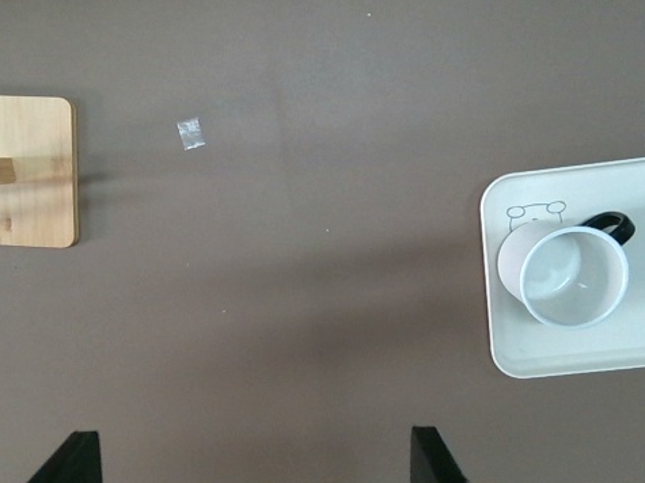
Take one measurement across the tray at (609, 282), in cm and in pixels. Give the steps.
Physical size ≈ 22.0 cm
Opposite edges: (598, 164), (617, 368)
Apparent size = √((617 - 598)² + (368 - 164)²) = 205 px
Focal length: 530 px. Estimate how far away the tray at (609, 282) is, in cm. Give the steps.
Depth = focal length × physical size / apparent size = 530 × 22.0 / 205 = 56.9 cm
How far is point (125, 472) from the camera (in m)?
0.614
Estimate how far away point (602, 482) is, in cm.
58.0
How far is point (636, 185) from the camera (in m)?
0.529
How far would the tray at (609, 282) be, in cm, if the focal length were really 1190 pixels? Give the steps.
Depth = focal length × physical size / apparent size = 1190 × 22.0 / 205 = 127.7 cm
